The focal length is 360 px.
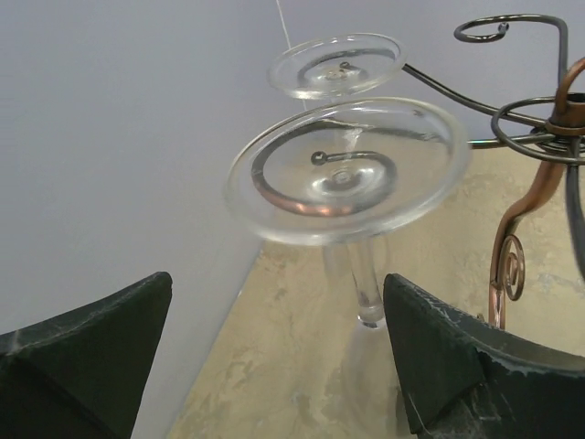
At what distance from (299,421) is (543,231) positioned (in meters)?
0.42

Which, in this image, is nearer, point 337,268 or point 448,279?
point 448,279

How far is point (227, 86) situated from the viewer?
549 mm

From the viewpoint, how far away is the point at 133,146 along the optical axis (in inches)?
15.40

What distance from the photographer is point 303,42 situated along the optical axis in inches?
28.79

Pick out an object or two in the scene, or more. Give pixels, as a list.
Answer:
- rack (533, 198)
- glass (347, 175)

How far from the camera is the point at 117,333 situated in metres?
0.10

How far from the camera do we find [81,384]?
86 mm

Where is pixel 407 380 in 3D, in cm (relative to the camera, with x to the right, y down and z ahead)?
(3.6, 5.2, 11.7)

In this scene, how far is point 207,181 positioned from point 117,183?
0.15 meters

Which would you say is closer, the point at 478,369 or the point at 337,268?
the point at 478,369

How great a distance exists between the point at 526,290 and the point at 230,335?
0.40 m

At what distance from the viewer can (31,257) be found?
295 mm

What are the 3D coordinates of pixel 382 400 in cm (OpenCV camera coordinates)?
(9.4, 19.5, 38.8)

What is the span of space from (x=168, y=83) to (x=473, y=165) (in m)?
0.54

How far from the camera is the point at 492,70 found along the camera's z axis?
0.65 meters

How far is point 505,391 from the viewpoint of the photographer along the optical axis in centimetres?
6.4

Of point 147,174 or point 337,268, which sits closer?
point 147,174
